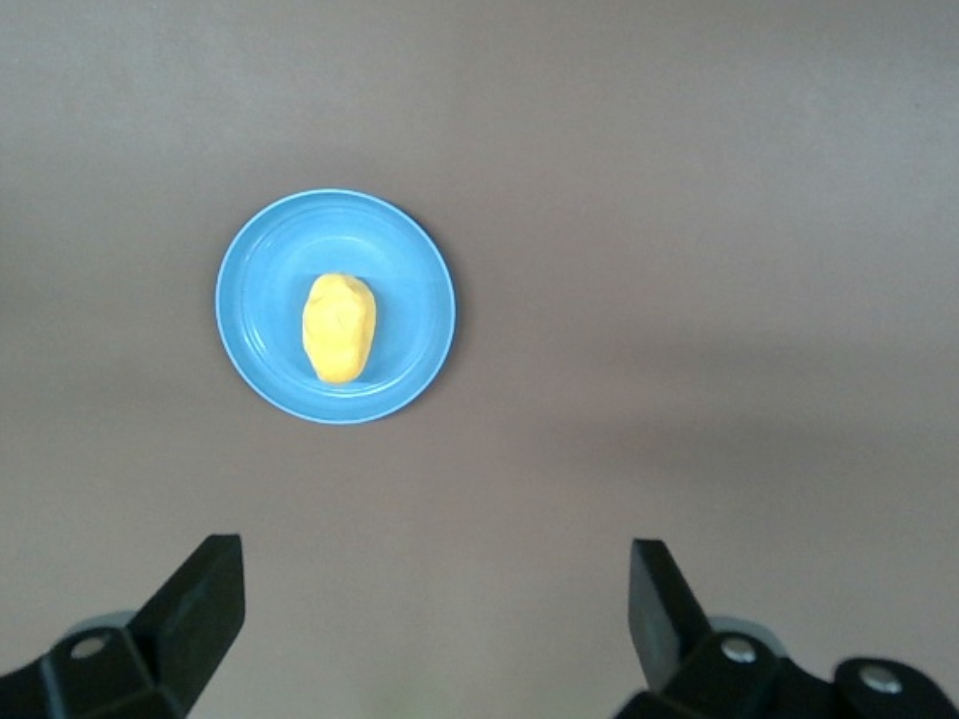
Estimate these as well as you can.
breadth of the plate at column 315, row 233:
199 mm
